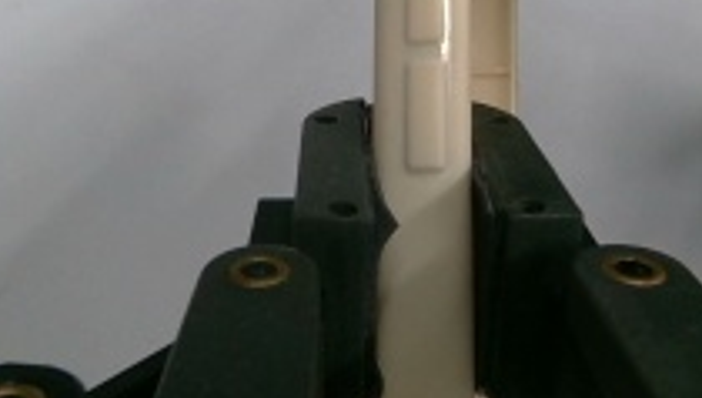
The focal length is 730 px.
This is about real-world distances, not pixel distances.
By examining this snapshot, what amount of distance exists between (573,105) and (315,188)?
0.791 feet

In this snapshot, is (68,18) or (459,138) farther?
(68,18)

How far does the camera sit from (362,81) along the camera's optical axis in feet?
0.860

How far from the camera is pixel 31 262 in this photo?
0.190 m

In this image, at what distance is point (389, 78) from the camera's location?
0.091m

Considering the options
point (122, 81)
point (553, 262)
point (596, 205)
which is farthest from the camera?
point (596, 205)

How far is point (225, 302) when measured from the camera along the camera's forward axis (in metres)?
0.069

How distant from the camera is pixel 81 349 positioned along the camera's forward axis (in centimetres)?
18.6

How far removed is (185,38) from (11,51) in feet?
0.175

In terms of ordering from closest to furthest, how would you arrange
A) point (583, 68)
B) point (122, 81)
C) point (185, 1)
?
1. point (122, 81)
2. point (185, 1)
3. point (583, 68)

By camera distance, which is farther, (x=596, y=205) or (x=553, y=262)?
(x=596, y=205)

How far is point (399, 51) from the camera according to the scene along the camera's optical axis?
9.2 centimetres

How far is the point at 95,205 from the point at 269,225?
0.126 metres

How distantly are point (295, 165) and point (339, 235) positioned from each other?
157 millimetres

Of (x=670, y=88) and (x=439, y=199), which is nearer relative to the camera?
(x=439, y=199)

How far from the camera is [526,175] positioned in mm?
89

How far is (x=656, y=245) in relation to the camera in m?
0.286

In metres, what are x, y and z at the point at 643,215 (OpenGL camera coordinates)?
(0.118, -0.007, -0.291)

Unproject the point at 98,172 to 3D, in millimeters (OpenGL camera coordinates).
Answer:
(-72, 8, -207)

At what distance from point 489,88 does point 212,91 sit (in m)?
0.107

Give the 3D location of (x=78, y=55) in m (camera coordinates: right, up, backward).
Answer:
(-0.083, 0.044, -0.221)

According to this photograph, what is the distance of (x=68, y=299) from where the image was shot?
0.621ft

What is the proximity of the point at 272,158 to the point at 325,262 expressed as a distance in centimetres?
15.5
